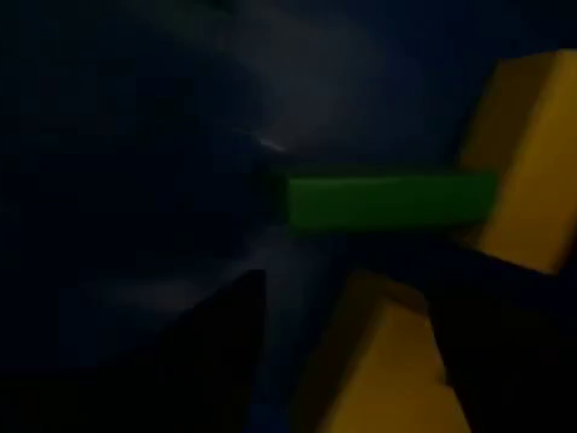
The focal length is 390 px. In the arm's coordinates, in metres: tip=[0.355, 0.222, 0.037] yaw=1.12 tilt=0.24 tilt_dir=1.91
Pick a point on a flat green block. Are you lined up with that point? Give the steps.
Flat green block: at (391, 200)
Spot straight below the gripper: (334, 270)
Gap right in the image ~ 0.008 m
Gap up in the image ~ 0.026 m
Image right, in the arm's axes = (cos(yaw), sin(yaw)) = (cos(1.12), sin(1.12)) = (0.436, 0.900)
Image up, in the arm's axes = (-sin(yaw), cos(yaw)) = (-0.900, 0.436)
Move = gap right * image right + gap up * image up = 0.008 * (0.436, 0.900) + 0.026 * (-0.900, 0.436) = (-0.020, 0.019) m
Target = tip + move = (0.355, 0.222) + (-0.020, 0.019) = (0.335, 0.241) m
Length of the move = sqrt((-0.020)**2 + 0.019**2) = 0.028 m
Lined up (within 0.02 m)? 0.028 >= 0.02, so no
